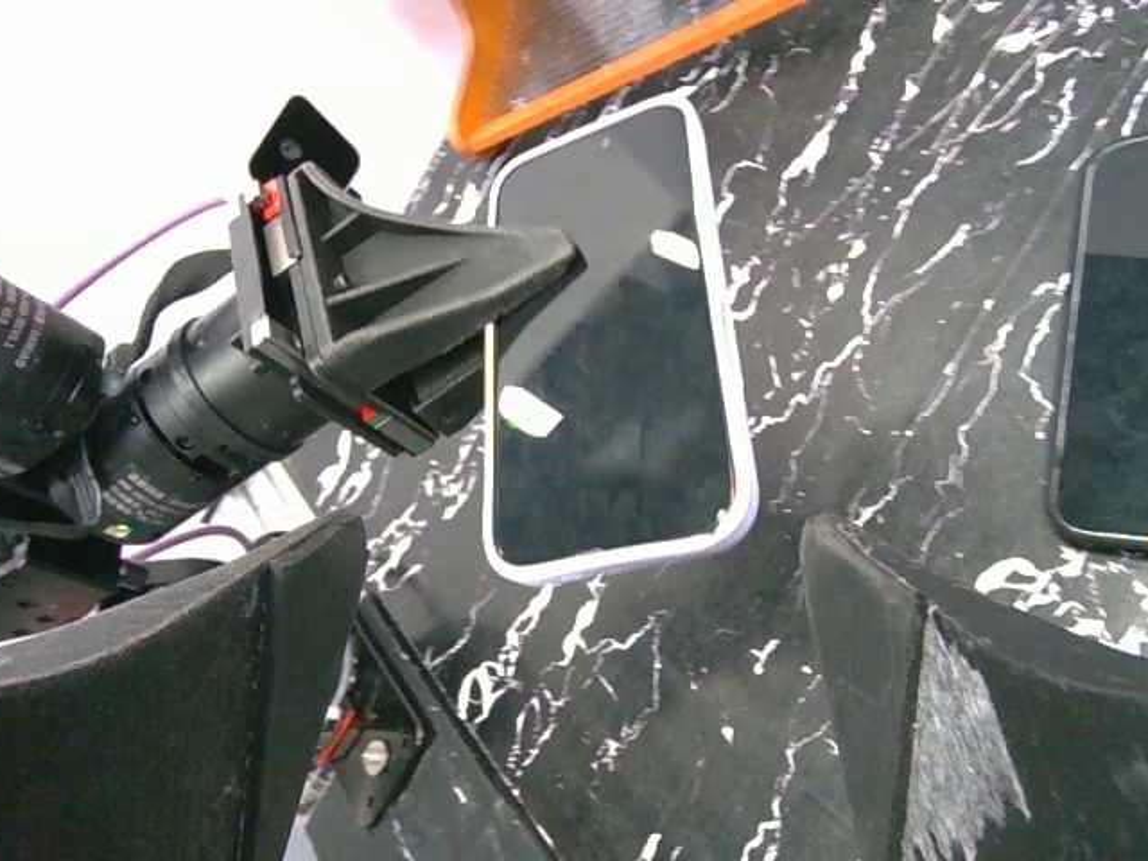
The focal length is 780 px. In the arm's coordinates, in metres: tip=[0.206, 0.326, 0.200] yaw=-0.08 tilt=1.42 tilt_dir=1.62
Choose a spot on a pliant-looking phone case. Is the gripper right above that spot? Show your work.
Pliant-looking phone case: at (616, 560)
Where the gripper would land: (934, 674)
Error right in the image ~ -0.020 m
Error up in the image ~ 0.008 m
Image right, in the arm's axes = (cos(yaw), sin(yaw)) = (cos(-0.08), sin(-0.08)) = (0.997, -0.080)
Image up, in the arm's axes = (-sin(yaw), cos(yaw)) = (0.080, 0.997)
Move = error right * image right + error up * image up = -0.020 * (0.997, -0.080) + 0.008 * (0.080, 0.997) = (-0.019, 0.010) m
Goal = tip + move = (0.206, 0.326) + (-0.019, 0.010) = (0.187, 0.336) m
Length of the move = sqrt((-0.019)**2 + 0.010**2) = 0.021 m
Lined up (within 0.02 m)? 0.021 >= 0.02, so no
